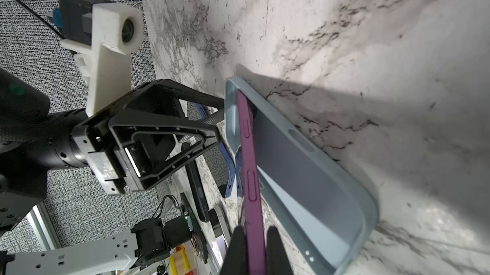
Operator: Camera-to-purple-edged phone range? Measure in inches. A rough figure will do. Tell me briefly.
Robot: 4 inches or so.
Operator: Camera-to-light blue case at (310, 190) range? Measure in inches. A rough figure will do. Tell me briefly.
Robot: 5 inches or so.
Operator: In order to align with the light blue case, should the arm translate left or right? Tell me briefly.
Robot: Right!
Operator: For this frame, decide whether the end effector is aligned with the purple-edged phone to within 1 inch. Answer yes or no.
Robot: yes
